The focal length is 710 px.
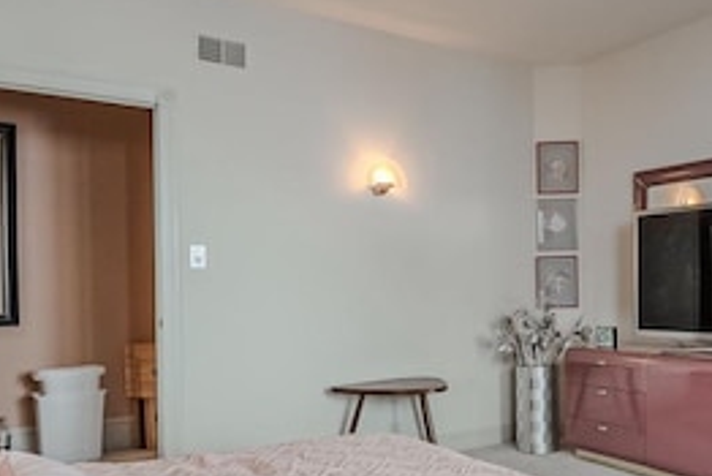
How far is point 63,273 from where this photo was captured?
17.3 feet

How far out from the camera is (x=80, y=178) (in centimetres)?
532

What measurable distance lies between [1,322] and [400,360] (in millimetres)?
2491

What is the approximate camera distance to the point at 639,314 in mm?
4096

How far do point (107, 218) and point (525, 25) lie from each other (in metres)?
3.12

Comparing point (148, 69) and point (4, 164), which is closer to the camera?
point (148, 69)

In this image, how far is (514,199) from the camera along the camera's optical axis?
483cm

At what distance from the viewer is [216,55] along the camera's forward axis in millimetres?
4067

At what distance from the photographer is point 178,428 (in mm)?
3813

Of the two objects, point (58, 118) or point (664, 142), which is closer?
point (664, 142)

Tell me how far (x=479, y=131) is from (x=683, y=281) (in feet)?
5.52

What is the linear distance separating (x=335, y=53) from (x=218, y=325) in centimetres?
169

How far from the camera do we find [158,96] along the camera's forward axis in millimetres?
3902

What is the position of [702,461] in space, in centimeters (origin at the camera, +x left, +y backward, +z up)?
(-180, -336, -116)

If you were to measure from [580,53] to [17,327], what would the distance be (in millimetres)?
4036

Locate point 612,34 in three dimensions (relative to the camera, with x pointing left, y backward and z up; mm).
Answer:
(-1630, -4319, 1280)

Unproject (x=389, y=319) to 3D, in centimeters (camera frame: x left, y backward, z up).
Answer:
(-25, -444, -51)

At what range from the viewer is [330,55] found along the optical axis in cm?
435

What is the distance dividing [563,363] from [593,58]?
211 centimetres

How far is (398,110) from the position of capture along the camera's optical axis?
4.52 metres
